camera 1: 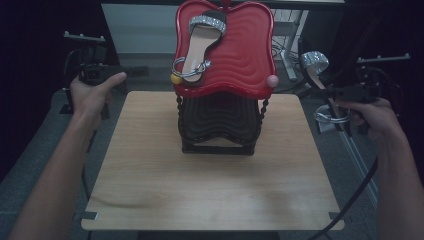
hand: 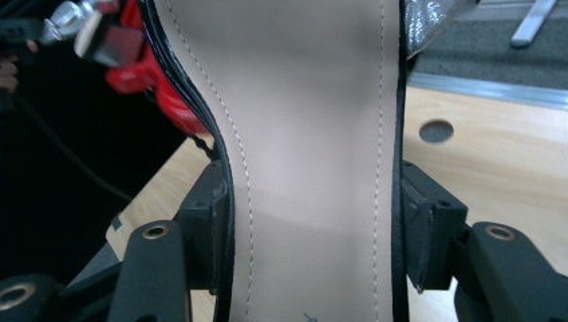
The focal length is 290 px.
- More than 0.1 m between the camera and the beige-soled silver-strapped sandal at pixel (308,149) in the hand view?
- No.
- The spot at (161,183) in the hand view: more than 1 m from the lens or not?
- No.
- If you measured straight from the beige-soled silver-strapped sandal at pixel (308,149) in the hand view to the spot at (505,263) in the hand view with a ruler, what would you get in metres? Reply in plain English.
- Roughly 0.050 m.
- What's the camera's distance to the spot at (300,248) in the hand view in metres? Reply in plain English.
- That's 0.076 m.
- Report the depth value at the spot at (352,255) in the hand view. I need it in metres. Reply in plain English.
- Approximately 0.075 m.
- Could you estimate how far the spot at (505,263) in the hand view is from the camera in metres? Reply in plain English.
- The depth is 0.057 m.
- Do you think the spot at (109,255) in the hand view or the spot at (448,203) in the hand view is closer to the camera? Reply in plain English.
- I'd say the spot at (448,203) in the hand view.
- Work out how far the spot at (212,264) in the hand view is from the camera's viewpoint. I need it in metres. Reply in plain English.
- 0.071 m or so.
